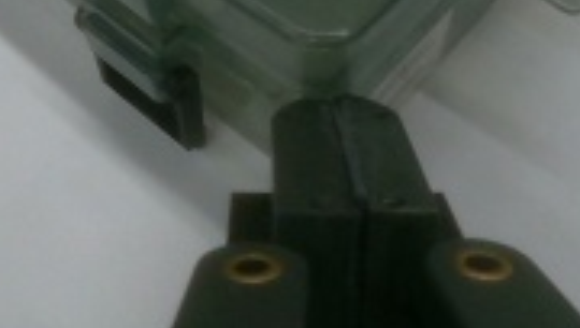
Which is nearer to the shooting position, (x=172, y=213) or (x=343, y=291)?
(x=343, y=291)

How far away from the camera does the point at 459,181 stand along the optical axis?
141 millimetres

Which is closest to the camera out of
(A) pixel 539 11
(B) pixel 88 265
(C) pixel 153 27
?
(C) pixel 153 27

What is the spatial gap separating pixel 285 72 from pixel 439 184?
0.06 metres

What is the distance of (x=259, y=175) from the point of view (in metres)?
0.14

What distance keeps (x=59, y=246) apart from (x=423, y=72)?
79 mm

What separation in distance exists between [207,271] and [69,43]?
104 mm

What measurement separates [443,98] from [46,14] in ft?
0.30

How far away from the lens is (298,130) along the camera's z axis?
0.09m

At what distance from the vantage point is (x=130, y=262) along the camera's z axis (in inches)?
5.29

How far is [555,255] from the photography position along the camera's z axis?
0.442 feet

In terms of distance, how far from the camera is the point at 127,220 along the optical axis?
138 mm

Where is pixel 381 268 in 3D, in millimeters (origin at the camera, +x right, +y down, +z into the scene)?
(10, 11, 78)

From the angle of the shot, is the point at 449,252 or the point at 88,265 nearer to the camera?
the point at 449,252

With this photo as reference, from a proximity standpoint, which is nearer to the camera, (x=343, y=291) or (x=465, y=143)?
(x=343, y=291)

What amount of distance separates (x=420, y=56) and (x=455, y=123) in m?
0.04

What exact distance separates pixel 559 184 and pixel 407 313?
0.07 metres

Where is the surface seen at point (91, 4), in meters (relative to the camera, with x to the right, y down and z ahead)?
(-0.033, -0.027, 0.115)

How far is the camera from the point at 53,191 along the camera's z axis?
0.14 metres

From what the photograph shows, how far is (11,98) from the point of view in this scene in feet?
0.50

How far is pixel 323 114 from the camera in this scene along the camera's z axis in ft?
0.30

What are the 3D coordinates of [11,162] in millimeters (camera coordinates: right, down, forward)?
(-58, 0, 144)

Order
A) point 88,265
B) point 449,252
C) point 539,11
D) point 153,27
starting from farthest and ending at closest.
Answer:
point 539,11 → point 88,265 → point 153,27 → point 449,252
